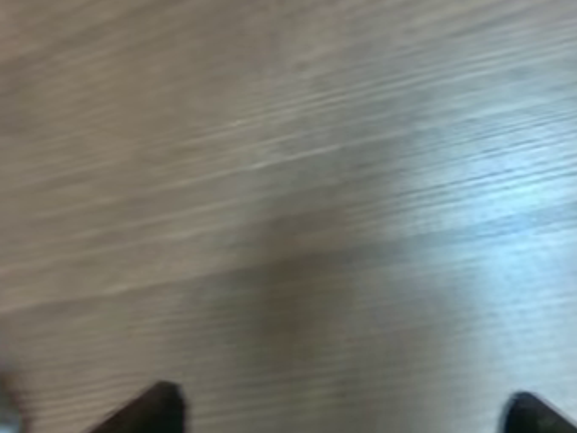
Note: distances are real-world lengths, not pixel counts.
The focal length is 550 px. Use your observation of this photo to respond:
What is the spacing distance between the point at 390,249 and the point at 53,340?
0.169m

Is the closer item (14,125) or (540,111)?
(540,111)

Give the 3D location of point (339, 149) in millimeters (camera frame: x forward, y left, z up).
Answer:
(253, -24, 31)

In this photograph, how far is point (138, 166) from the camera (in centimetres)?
27.4

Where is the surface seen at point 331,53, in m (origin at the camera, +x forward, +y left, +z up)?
(0.256, -0.020, 0.075)

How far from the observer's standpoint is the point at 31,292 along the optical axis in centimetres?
28.4

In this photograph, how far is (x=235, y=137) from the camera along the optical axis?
0.867 ft

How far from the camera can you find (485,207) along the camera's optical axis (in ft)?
0.783

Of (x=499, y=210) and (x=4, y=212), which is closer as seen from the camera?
(x=499, y=210)

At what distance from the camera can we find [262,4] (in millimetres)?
263

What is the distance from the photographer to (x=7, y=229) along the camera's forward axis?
288mm

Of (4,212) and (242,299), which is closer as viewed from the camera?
(242,299)

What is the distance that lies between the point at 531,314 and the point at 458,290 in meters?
0.033

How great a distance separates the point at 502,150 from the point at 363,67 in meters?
0.074

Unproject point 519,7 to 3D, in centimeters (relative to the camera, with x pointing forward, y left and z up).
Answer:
(23.8, -10.4, 9.4)

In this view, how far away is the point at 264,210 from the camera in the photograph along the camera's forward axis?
260 millimetres

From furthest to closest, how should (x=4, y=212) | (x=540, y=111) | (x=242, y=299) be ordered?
(x=4, y=212)
(x=242, y=299)
(x=540, y=111)

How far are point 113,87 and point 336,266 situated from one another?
0.456 feet

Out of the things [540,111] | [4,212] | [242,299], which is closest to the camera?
[540,111]

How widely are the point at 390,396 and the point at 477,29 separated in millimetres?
170

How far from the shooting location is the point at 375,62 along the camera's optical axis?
0.251 meters

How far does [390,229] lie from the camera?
0.812ft
